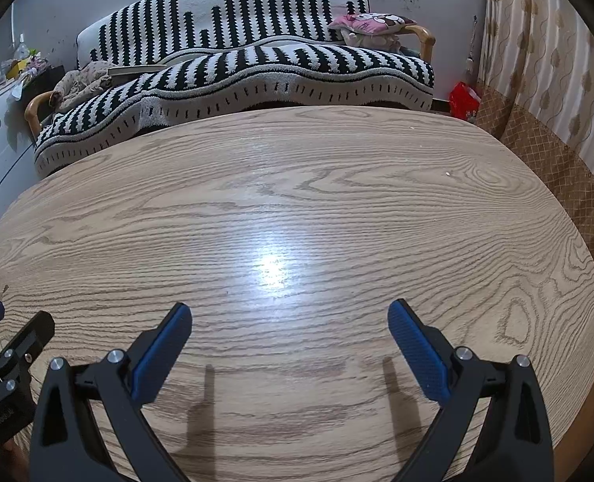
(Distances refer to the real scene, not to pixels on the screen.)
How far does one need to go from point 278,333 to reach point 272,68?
726 mm

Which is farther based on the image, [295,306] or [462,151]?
[462,151]

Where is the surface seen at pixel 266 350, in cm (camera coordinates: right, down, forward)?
(-1.8, 6.6, 13.4)

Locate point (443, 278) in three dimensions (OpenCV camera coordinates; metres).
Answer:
(0.113, 0.029, 0.162)

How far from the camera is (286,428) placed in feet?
0.343

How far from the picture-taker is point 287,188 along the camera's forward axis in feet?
0.733

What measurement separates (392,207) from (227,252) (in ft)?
0.483

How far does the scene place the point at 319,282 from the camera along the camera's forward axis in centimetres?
16.3

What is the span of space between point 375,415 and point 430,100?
1.030 m

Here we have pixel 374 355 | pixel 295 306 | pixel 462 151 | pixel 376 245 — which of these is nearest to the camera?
pixel 374 355

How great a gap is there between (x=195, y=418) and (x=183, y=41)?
131.1cm

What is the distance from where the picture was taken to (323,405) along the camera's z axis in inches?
4.46

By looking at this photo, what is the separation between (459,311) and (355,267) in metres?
0.088

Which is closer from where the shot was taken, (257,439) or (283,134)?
(257,439)

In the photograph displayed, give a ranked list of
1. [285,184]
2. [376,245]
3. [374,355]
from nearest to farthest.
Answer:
[374,355] < [376,245] < [285,184]

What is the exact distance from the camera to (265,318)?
0.147 meters

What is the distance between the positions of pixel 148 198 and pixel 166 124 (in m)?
0.548

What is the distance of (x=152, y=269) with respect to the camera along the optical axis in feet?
0.551

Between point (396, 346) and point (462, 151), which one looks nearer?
point (396, 346)

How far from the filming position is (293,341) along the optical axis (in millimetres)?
138

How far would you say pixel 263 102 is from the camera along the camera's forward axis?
652 mm

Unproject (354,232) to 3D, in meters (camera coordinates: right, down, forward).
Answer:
(0.046, -0.007, 0.190)

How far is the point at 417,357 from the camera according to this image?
3.00 inches
